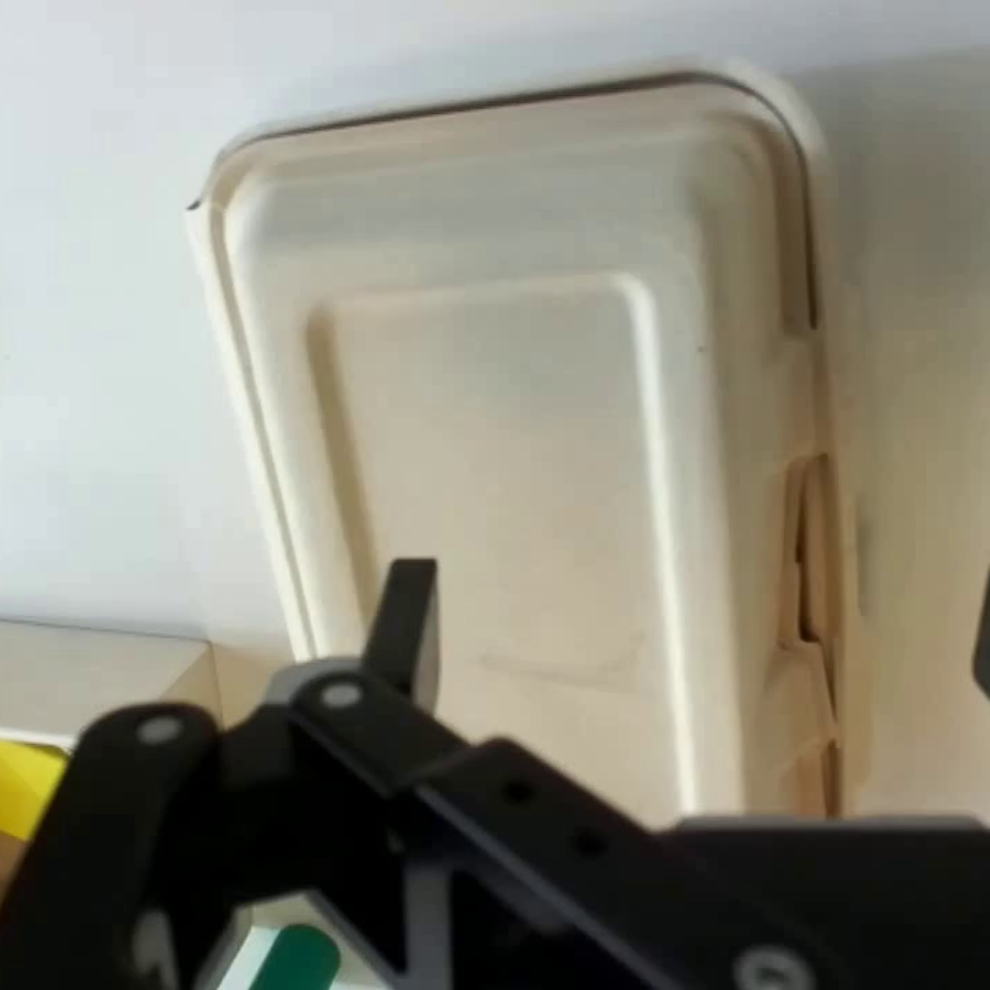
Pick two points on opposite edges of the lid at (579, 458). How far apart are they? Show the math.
Physical size ≈ 14.1 cm
Edges: (260, 491), (821, 434)
Size in pixels = √((821 - 260)² + (491 - 434)²) = 564 px
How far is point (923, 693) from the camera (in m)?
0.313
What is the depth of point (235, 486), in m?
0.336
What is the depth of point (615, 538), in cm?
23.5
